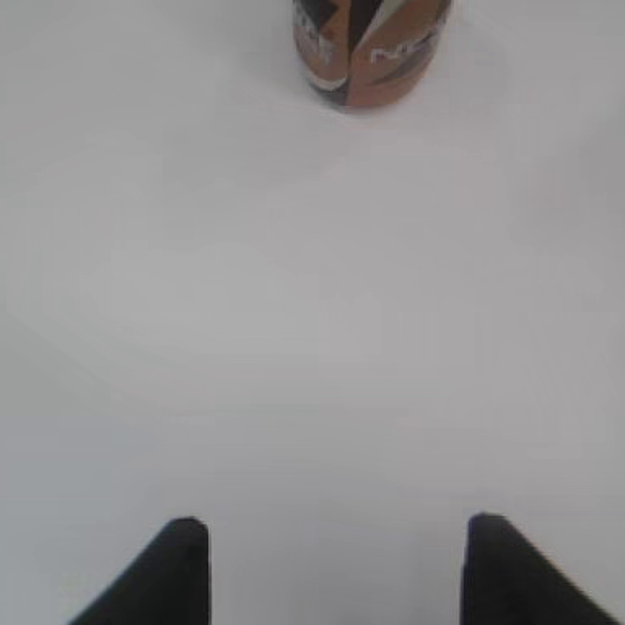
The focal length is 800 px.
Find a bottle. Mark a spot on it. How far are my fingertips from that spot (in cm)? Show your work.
Where the fingertips would meet: at (335, 574), depth: about 12.0 cm
Bottle: at (363, 49), depth: about 27.4 cm
Forward = object depth - fingertip depth = 27.4 - 12.0 = 15.4 cm
Right of the fingertips: about 1.2 cm
Down from the fingertips: about -13.9 cm
Total distance = sqrt(forward^2 + right^2 + down^2) = sqrt(15.4^2 + 1.2^2 + (-13.9)^2) = 20.8 cm
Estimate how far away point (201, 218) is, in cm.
33.7
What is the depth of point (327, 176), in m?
0.34
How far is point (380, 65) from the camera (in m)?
0.29
